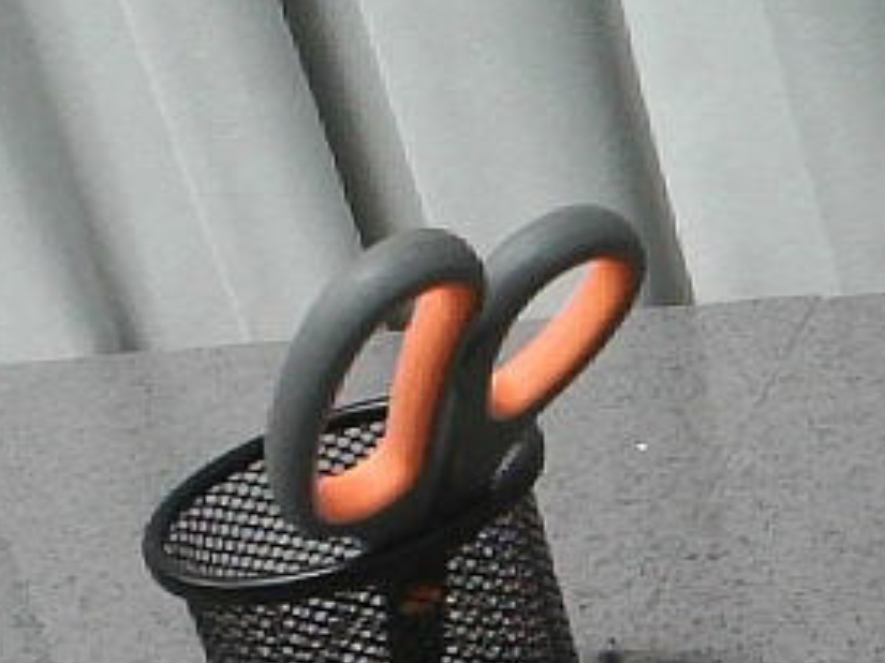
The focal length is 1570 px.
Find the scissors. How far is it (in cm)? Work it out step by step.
Location: (465, 407)
Edge pixels: (298, 530), (541, 217)
Apparent size = √((541 - 298)² + (530 - 217)²) = 396 px
Physical size ≈ 7.3 cm
Distance from the camera = focal length · physical size / apparent size = 1570 · 7.3 / 396 = 28.9 cm
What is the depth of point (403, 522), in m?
0.307
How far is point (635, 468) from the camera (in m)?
0.553
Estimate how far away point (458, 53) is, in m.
0.684
